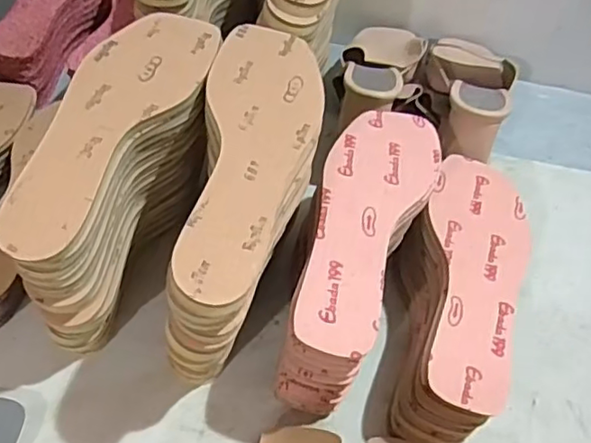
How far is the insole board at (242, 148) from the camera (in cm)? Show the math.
Edge pixels: (278, 31), (223, 305)
Actual size ≈ 18.9 cm
Size in pixels = √((278 - 223)² + (305 - 31)²) = 279 px
Focal length ≈ 600 px
Depth = focal length · actual size / size in pixels = 600 · 18.9 / 279 = 40.6 cm
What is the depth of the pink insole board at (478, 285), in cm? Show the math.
Edge pixels: (478, 161), (478, 414)
Actual size ≈ 20.8 cm
Size in pixels = 414 - 161 = 253 px
Depth = focal length · actual size / size in pixels = 600 · 20.8 / 253 = 49.3 cm
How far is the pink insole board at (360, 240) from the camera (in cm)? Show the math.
Edge pixels: (402, 114), (312, 348)
Actual size ≈ 19.2 cm
Size in pixels = √((402 - 312)² + (348 - 114)²) = 251 px
Depth = focal length · actual size / size in pixels = 600 · 19.2 / 251 = 45.9 cm
